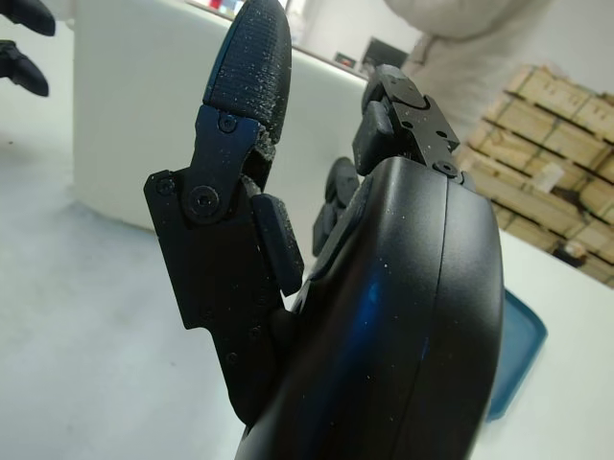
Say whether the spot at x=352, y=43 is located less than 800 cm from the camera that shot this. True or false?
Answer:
True.
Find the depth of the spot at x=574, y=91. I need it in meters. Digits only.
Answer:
2.670
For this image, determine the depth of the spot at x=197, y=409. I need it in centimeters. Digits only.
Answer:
16.2
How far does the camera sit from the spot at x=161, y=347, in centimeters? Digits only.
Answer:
18.2
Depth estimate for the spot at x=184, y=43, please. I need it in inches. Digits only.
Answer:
6.7
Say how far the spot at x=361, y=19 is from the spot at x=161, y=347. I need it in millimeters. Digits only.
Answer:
4140
